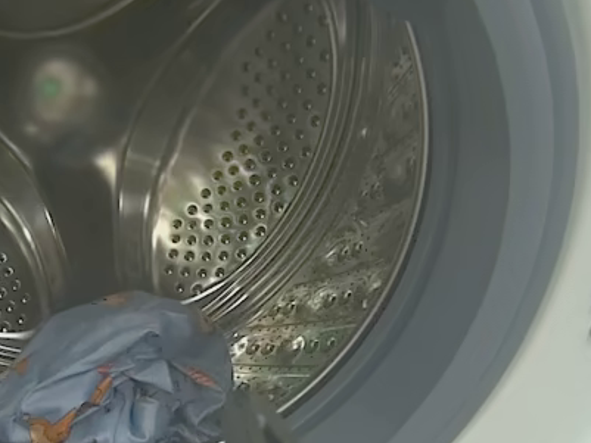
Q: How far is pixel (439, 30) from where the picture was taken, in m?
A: Roughly 0.286 m.
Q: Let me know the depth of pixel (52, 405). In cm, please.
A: The camera is 37.4 cm from pixel (52, 405).
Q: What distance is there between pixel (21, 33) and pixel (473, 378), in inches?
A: Straight line: 16.3 in.
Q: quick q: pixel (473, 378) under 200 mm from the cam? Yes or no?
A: no
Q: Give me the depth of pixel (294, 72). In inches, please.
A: Maybe 24.5 in.
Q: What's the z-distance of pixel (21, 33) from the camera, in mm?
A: 541 mm from the camera.
